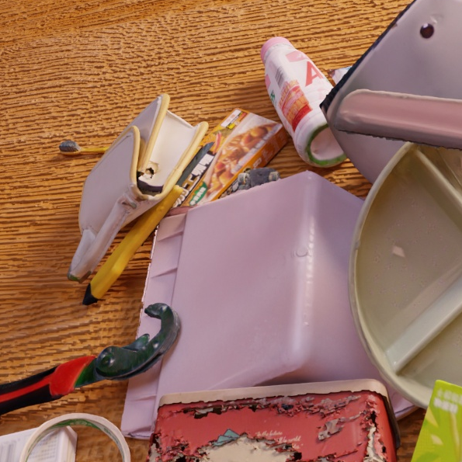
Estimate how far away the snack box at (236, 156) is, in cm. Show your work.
Edges: (262, 116), (175, 207)
Real size across the line of sight ≈ 13.5 cm
Size in the image = √((262 − 175)² + (207 − 116)²) = 126 px
Focal length ≈ 710 px
Distance = focal length × real size ÷ size in the image = 710 × 13.5 ÷ 126 = 76.1 cm
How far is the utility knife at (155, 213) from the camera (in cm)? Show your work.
Edges: (212, 142), (83, 304)
Real size across the line of sight ≈ 20.0 cm
Size in the image = √((212 − 83)² + (304 − 142)²) = 207 px
Distance = focal length × real size ÷ size in the image = 710 × 20.0 ÷ 207 = 68.6 cm
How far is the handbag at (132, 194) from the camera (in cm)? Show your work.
Edges: (203, 122), (69, 279)
Real size across the line of sight ≈ 20.2 cm
Size in the image = √((203 − 69)² + (279 − 122)²) = 206 px
Distance = focal length × real size ÷ size in the image = 710 × 20.2 ÷ 206 = 69.6 cm
